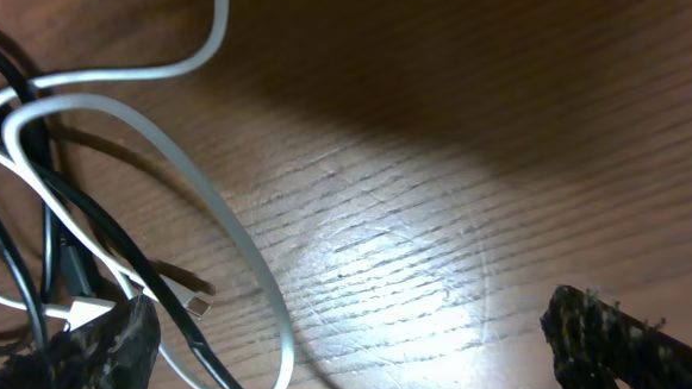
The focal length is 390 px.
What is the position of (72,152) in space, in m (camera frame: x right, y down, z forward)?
(-0.097, -0.015, 0.135)

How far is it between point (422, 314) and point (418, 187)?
0.166ft

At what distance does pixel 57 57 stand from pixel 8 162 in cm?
4.2

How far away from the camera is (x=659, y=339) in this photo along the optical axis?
7.0 centimetres

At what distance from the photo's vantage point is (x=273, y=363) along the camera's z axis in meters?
0.16

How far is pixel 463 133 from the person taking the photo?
0.13 metres

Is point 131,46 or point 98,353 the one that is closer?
point 98,353

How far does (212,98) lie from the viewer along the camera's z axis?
0.13m

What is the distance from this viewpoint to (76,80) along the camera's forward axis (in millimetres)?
126

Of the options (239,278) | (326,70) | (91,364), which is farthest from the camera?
(239,278)

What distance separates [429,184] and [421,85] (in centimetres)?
3.3

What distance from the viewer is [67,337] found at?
0.07m

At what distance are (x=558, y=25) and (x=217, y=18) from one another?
104mm

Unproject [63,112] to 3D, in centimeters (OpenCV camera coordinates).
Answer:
(-9.7, -2.8, 13.1)

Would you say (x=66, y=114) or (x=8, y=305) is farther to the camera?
(x=8, y=305)

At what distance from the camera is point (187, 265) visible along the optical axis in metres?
0.15

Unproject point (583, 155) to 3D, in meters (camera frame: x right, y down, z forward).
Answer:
(0.077, -0.013, 0.126)

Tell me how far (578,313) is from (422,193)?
0.200 ft

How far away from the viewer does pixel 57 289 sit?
151 millimetres

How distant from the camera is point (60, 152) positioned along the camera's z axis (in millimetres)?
135

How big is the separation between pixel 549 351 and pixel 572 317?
78 millimetres

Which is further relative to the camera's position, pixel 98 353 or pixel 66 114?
pixel 66 114

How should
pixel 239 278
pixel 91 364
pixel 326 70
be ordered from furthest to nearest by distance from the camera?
1. pixel 239 278
2. pixel 326 70
3. pixel 91 364
